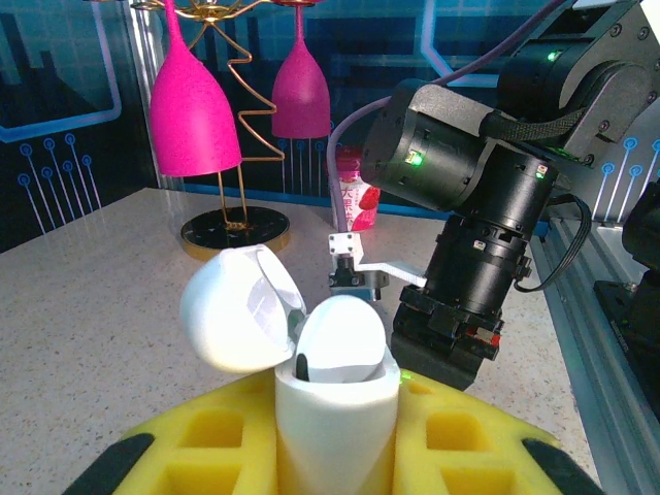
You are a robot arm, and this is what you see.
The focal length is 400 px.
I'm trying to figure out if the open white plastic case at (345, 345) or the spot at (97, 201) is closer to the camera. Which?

the open white plastic case at (345, 345)

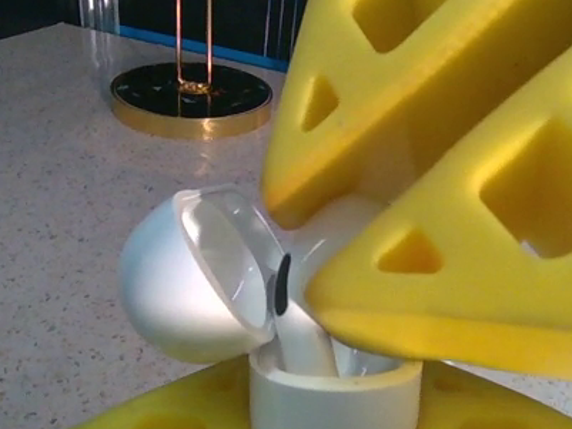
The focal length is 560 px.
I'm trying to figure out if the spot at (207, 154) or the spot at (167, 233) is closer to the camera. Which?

the spot at (167, 233)

